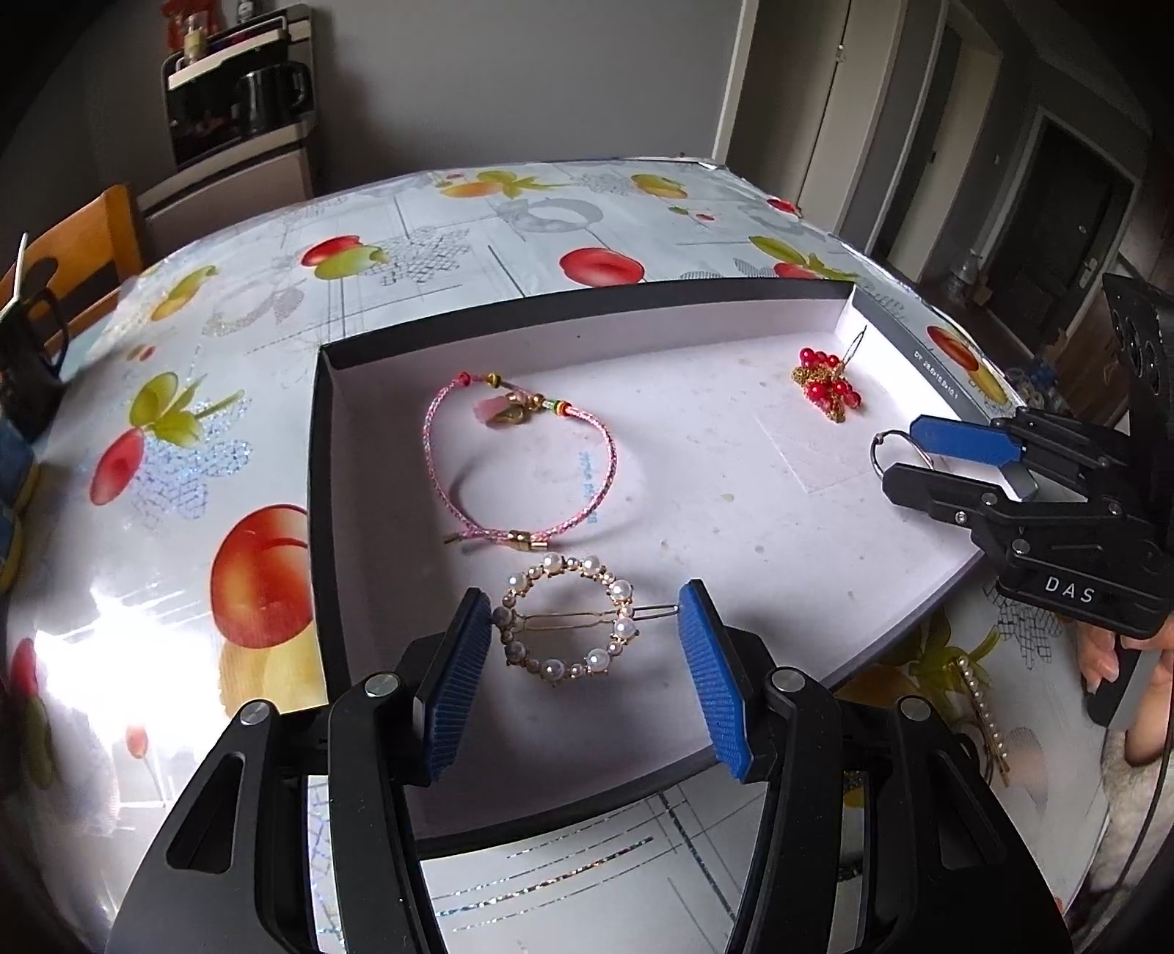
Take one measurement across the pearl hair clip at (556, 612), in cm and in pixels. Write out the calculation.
Actual size ≈ 3.9 cm
Opposite edges: (507, 583), (621, 652)
Size in pixels = √((621 − 507)² + (652 − 583)²) = 133 px
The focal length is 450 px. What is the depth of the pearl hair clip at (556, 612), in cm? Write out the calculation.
Distance = focal length × actual size / size in pixels = 450 × 3.9 / 133 = 13.2 cm
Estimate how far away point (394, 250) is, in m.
0.28
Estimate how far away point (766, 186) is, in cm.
177.3
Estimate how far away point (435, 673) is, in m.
0.08
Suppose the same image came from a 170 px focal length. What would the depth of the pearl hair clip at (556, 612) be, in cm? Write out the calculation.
Distance = focal length × actual size / size in pixels = 170 × 3.9 / 133 = 5.0 cm
